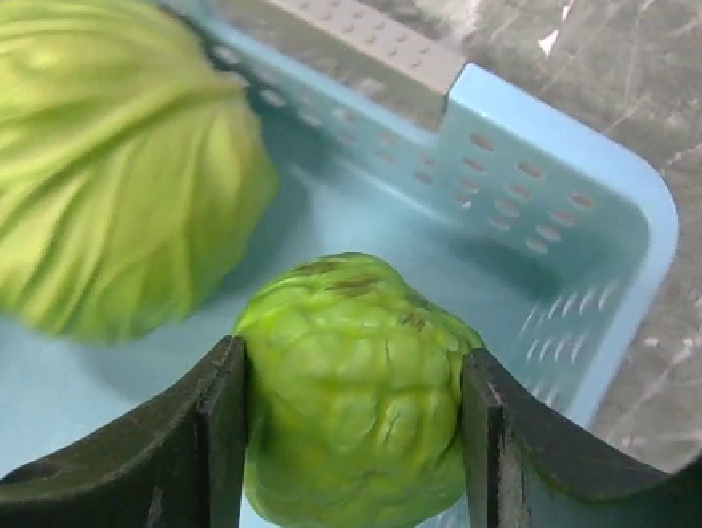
(1) Let me know how far beyond the bumpy green ball at column 355, row 438 the light blue plastic tray at column 571, row 207 sits along the viewing direction. Give it in m. Answer in JSON.
Solution: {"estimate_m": 0.030}
(2) Is the gap between the camera and the spot at column 529, row 456 smaller than 0.062 meters? Answer in JSON.
Solution: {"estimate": false}
(3) Tell me how much more distant the spot at column 699, row 111 is than the spot at column 592, row 341. Give it in m. Answer in JSON.
Solution: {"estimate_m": 0.083}
(4) Which is further into the scene, the spot at column 576, row 366 or the spot at column 148, row 445? Answer in JSON.
Solution: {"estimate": "spot at column 576, row 366"}
(5) Looking at this photo, what's the depth of the cabbage at column 76, row 159 (m)? Answer in JSON.
Solution: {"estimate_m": 0.155}
(6) The spot at column 284, row 504 — depth (m)? Answer in JSON.
Solution: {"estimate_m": 0.140}
(7) Camera-to-spot at column 379, row 20 range (m)? Answer in JSON.
Solution: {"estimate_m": 0.156}
(8) Find the real distance, not the image one, between the light blue plastic tray at column 571, row 207 and the bumpy green ball at column 355, row 438. Give it in m. Answer in JSON.
Solution: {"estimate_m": 0.081}
